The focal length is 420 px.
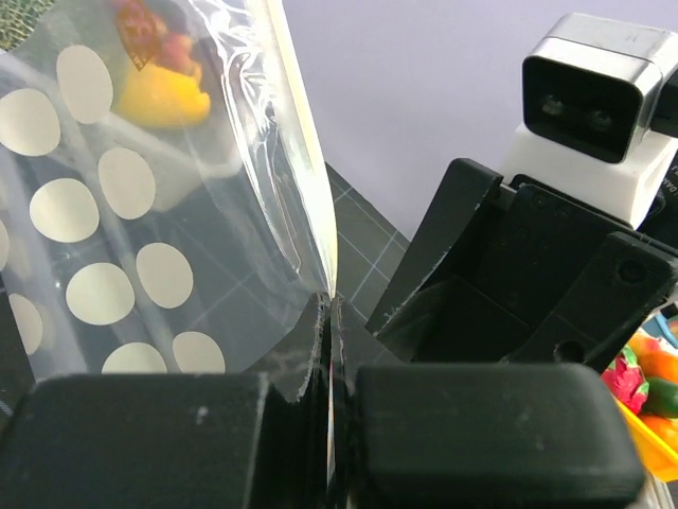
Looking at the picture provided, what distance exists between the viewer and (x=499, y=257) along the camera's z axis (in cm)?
16.8

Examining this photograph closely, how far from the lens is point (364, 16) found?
0.638 meters

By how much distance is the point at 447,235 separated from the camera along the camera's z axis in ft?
0.544

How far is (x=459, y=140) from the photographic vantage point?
0.665 m

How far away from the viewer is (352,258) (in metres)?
0.581

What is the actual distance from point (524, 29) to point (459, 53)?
91 mm

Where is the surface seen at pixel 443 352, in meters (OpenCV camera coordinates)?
(0.046, 0.043, 0.187)

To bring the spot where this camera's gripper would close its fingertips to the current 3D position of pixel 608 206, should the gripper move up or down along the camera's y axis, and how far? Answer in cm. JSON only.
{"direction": "up", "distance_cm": 3.7}

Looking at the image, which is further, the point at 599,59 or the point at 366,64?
the point at 366,64

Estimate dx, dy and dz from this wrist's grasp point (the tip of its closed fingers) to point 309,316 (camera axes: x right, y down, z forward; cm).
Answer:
(-0.5, -0.1, -2.8)

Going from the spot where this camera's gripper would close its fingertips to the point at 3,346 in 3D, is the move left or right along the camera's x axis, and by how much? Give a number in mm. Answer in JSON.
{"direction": "left", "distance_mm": 218}

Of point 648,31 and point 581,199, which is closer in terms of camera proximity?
point 648,31

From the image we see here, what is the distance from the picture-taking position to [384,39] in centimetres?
64.2

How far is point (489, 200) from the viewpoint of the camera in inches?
6.51

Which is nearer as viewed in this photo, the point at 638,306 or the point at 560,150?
the point at 638,306

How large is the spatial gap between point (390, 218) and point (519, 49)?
31.9 centimetres

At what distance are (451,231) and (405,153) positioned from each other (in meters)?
0.567

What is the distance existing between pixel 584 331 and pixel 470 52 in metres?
0.587

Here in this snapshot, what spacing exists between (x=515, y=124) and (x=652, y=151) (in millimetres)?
533

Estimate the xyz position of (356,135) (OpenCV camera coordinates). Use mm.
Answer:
(28, -210, 720)

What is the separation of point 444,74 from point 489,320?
1.838 ft

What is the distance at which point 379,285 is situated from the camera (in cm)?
58.3

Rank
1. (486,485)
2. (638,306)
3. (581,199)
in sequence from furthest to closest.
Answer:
1. (581,199)
2. (638,306)
3. (486,485)

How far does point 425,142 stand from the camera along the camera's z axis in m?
0.685

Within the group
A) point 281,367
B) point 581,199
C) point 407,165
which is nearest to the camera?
point 281,367

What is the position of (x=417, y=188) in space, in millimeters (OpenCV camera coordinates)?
(135, -119, 721)

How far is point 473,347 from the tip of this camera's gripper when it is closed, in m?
0.069
